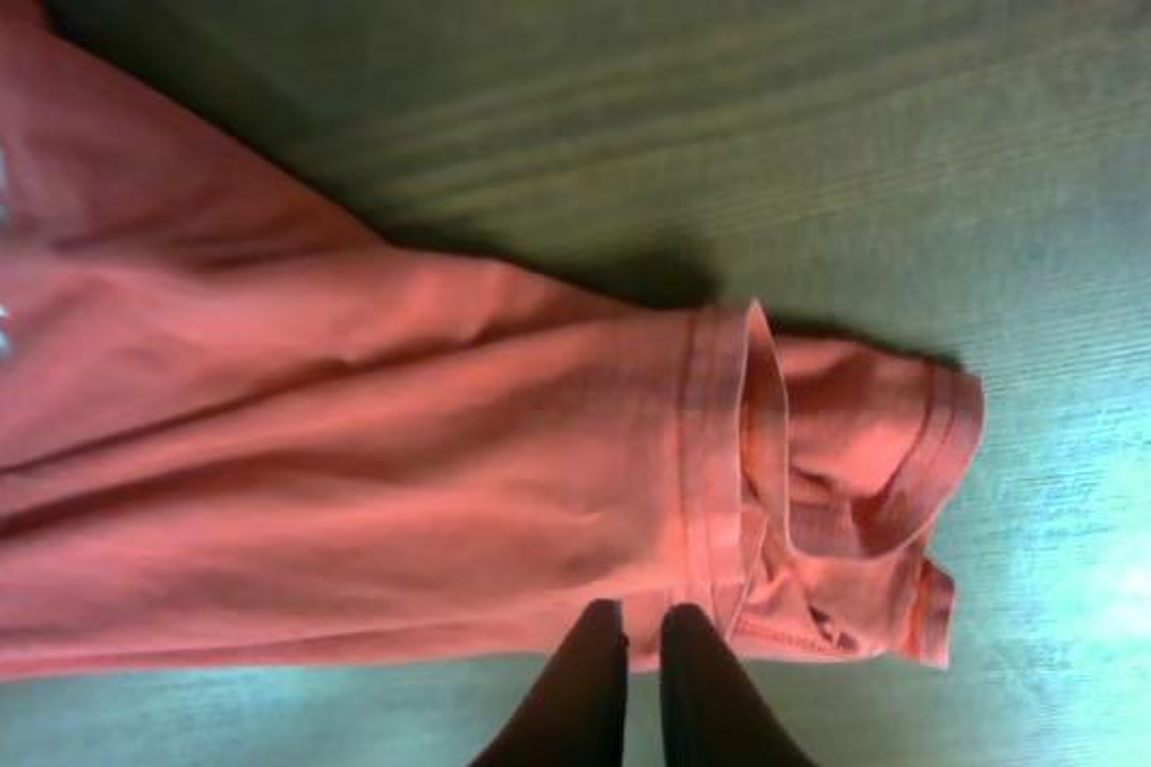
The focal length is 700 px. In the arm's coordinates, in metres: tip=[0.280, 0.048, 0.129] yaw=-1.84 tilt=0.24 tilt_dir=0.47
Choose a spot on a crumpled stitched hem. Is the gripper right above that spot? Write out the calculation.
Crumpled stitched hem: pixel (840, 503)
Going straight down, the gripper lands at: (704, 412)
Offset right in the picture: about 0.042 m
Offset up in the picture: about -0.033 m
Picture right, in the arm's axes = (cos(yaw), sin(yaw)) = (cos(-1.84), sin(-1.84)) = (-0.266, -0.964)
Picture up, in the arm's axes = (-sin(yaw), cos(yaw)) = (0.964, -0.266)
Move = offset right * picture right + offset up * picture up = 0.042 * (-0.266, -0.964) + (-0.033) * (0.964, -0.266) = (-0.043, -0.032) m
Goal = tip + move = (0.280, 0.048) + (-0.043, -0.032) = (0.237, 0.016) m
Length of the move = sqrt((-0.043)^2 + (-0.032)^2) = 0.054 m
Lined up (within 0.02 m)? 0.054 >= 0.02, so no
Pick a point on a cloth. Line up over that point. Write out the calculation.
Cloth: pixel (349, 471)
Going straight down, the gripper lands at: (704, 412)
Offset right in the picture: about -0.117 m
Offset up in the picture: about -0.028 m
Picture right, in the arm's axes = (cos(yaw), sin(yaw)) = (cos(-1.84), sin(-1.84)) = (-0.266, -0.964)
Picture up, in the arm's axes = (-sin(yaw), cos(yaw)) = (0.964, -0.266)
Move = offset right * picture right + offset up * picture up = -0.117 * (-0.266, -0.964) + (-0.028) * (0.964, -0.266) = (0.004, 0.120) m
Goal = tip + move = (0.280, 0.048) + (0.004, 0.120) = (0.284, 0.168) m
Length of the move = sqrt(0.004^2 + 0.120^2) = 0.120 m
Lined up to begin with (within 0.02 m)? 0.120 >= 0.02, so no
